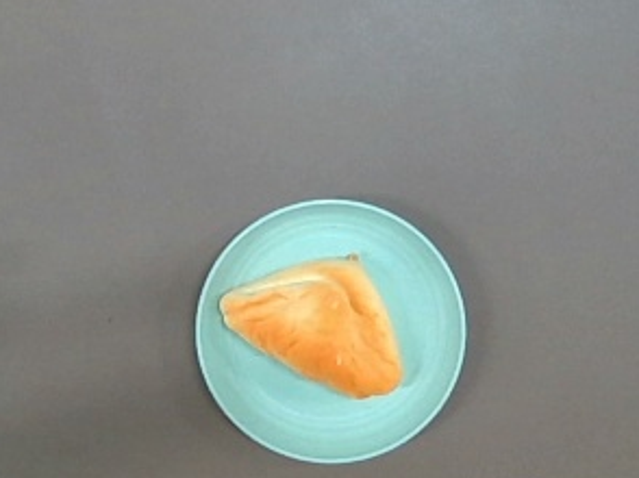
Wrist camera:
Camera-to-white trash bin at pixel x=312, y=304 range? White trash bin not visible.
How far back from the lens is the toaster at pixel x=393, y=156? Not in this picture.
